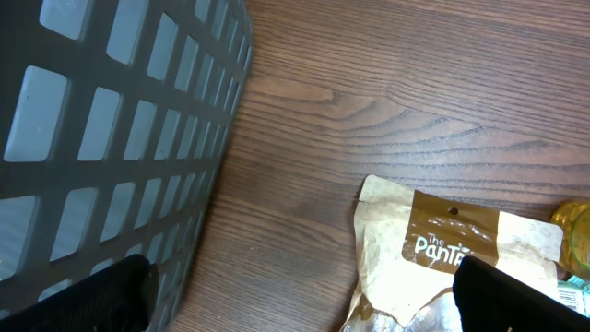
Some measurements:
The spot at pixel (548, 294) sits 22 cm from the camera.
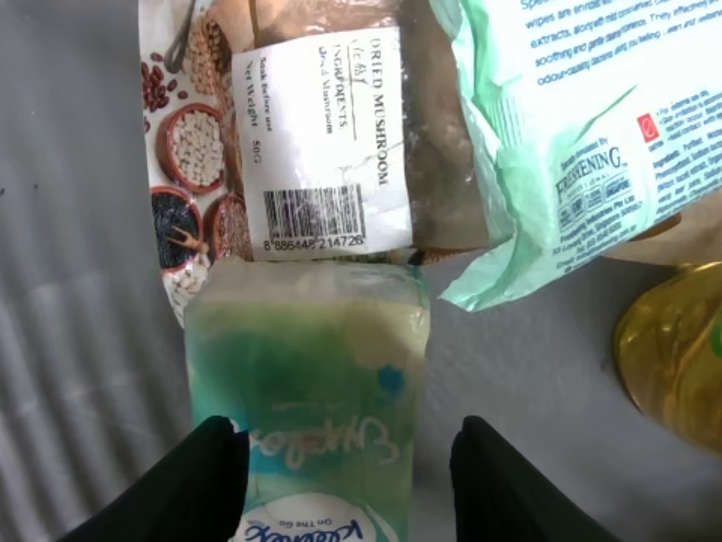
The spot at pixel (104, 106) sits 14 cm from the camera.
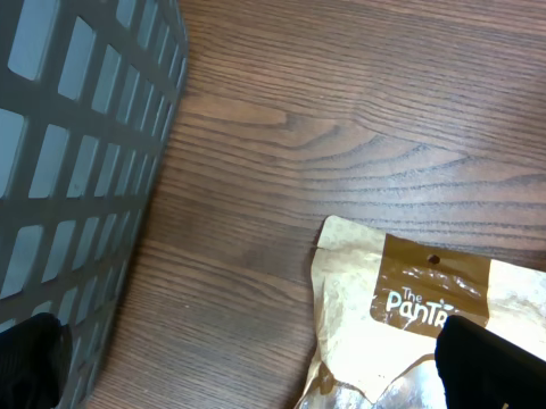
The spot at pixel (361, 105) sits 28 cm from the camera.
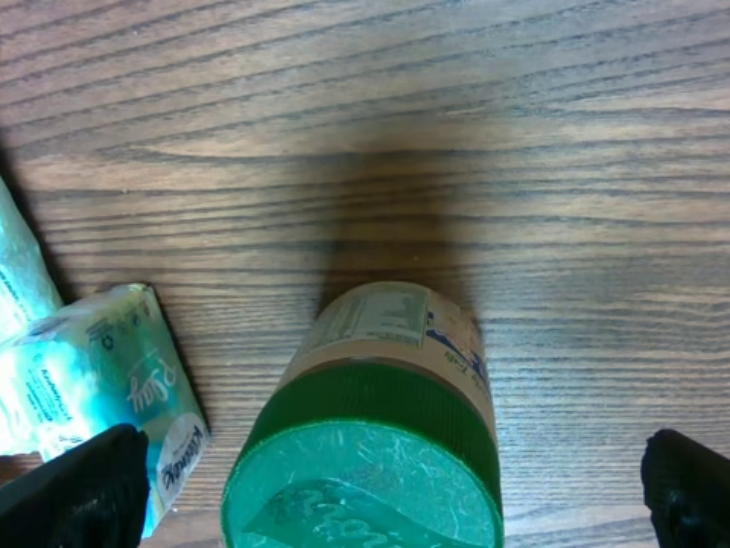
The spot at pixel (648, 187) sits 15 cm from the camera.
